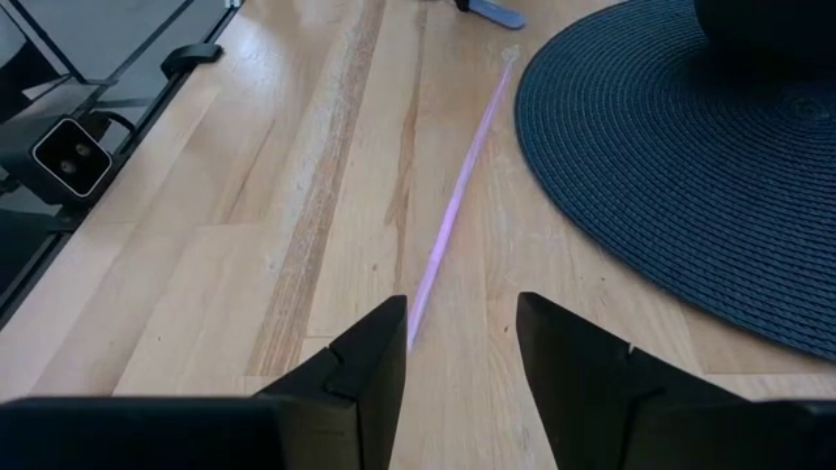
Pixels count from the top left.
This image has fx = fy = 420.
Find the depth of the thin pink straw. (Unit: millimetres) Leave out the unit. 302
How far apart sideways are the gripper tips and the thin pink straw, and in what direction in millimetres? 33 to the right
